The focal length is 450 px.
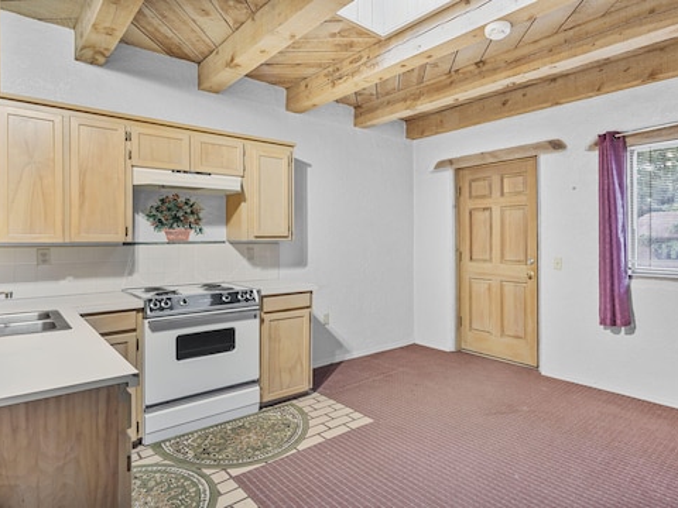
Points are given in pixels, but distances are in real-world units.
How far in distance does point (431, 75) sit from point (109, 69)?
248 centimetres

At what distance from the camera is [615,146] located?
3487 mm

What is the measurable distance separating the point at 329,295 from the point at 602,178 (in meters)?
2.69

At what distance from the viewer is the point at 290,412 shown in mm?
3341

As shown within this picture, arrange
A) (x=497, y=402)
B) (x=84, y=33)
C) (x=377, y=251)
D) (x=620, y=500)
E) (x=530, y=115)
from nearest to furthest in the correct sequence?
(x=620, y=500) < (x=84, y=33) < (x=497, y=402) < (x=530, y=115) < (x=377, y=251)

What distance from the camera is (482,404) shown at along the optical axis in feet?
11.2

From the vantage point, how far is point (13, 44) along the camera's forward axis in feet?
9.91

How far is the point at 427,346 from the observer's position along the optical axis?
5.26 m

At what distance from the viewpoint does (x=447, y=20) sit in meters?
2.73

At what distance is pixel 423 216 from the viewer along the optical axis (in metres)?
5.31

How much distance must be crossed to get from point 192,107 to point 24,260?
5.34 ft

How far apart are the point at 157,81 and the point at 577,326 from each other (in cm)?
402

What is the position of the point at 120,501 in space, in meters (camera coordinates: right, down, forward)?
(-0.75, 0.85, 1.62)

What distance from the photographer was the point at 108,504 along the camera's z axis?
1.59 m

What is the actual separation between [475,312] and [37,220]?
12.9ft

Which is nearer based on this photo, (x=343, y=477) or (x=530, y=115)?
(x=343, y=477)

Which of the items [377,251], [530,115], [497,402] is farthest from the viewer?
[377,251]

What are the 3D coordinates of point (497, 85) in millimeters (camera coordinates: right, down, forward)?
(1277, -1351, 3542)

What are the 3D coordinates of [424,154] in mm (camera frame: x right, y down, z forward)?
(1015, -1172, 5270)

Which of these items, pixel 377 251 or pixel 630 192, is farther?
pixel 377 251

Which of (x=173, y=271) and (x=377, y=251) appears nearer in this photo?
(x=173, y=271)

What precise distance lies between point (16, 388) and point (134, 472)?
1406mm

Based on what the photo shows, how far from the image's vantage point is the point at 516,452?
2.65m
